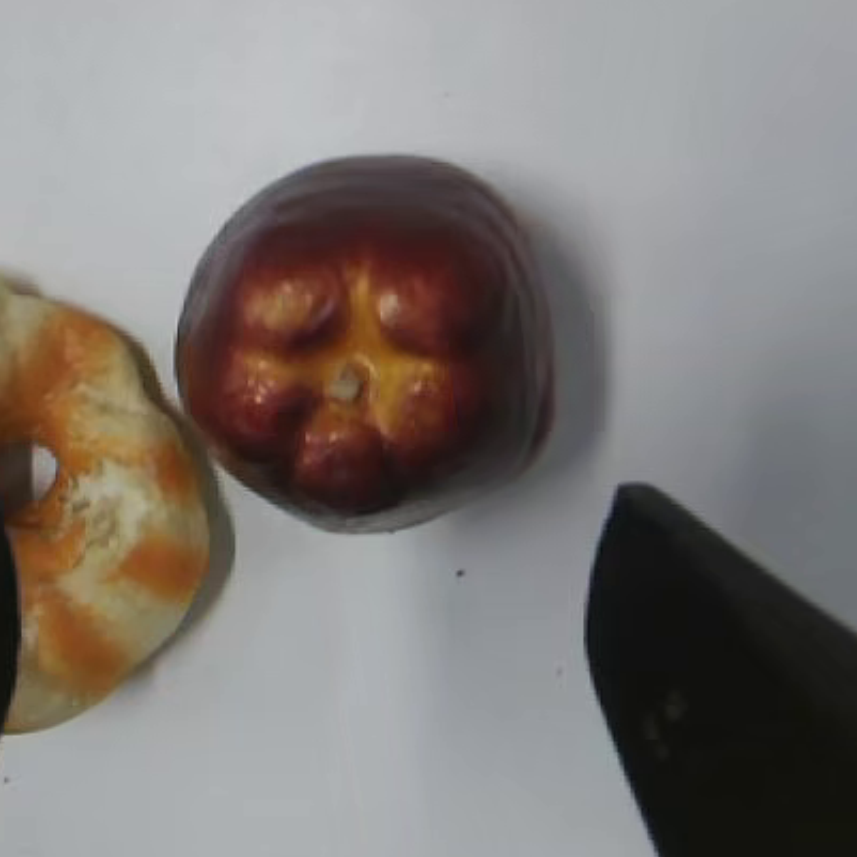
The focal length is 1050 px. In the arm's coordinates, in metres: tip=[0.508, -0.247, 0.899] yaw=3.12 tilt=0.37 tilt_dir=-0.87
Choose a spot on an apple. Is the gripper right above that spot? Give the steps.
Apple: pixel (366, 345)
Where the gripper would land: (365, 486)
Offset right in the image: about 0.000 m
Offset up in the image: about 0.022 m
Image right, in the arm's axes = (cos(yaw), sin(yaw)) = (cos(3.12), sin(3.12)) = (-1.000, 0.022)
Image up, in the arm's axes = (-sin(yaw), cos(yaw)) = (-0.022, -1.000)
Move = offset right * image right + offset up * image up = 0.000 * (-1.000, 0.022) + 0.022 * (-0.022, -1.000) = (0.000, -0.022) m
Target = tip + move = (0.508, -0.247) + (0.000, -0.022) = (0.508, -0.269) m
Length of the move = sqrt(0.000^2 + (-0.022)^2) = 0.022 m
Lined up (within 0.02 m)? 0.022 >= 0.02, so no
